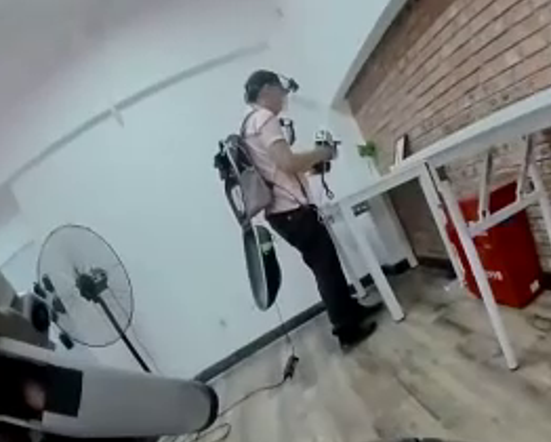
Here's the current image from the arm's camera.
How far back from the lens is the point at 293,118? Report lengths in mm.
Estimated at 2531 mm.

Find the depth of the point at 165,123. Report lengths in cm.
The camera is 258.8 cm from the point at 165,123.

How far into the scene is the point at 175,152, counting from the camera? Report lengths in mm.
2577 mm, roughly.

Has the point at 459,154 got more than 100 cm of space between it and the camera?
no

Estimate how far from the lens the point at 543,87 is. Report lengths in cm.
It's roughly 75.9 cm from the lens.

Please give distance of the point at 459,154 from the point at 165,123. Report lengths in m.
approx 2.387 m

